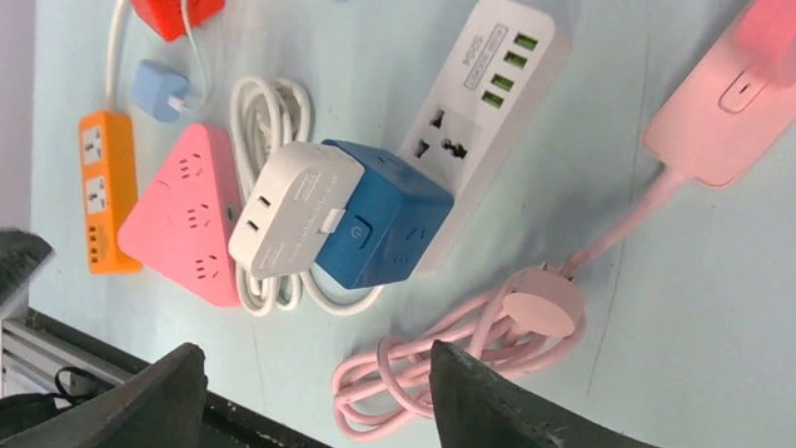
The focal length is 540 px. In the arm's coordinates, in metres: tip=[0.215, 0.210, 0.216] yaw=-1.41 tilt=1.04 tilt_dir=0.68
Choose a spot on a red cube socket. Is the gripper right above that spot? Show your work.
Red cube socket: at (160, 20)
Where the gripper would land: (521, 318)
Offset right in the picture ≈ -0.277 m
Offset up in the picture ≈ 0.222 m
Picture right, in the arm's axes = (cos(yaw), sin(yaw)) = (cos(-1.41), sin(-1.41)) = (0.160, -0.987)
Picture up, in the arm's axes = (-sin(yaw), cos(yaw)) = (0.987, 0.160)
Move = offset right * picture right + offset up * picture up = -0.277 * (0.160, -0.987) + 0.222 * (0.987, 0.160) = (0.175, 0.309) m
Target = tip + move = (0.215, 0.210) + (0.175, 0.309) = (0.390, 0.519) m
Length of the move = sqrt(0.175^2 + 0.309^2) = 0.355 m
Lined up (within 0.02 m)? 0.355 >= 0.02, so no
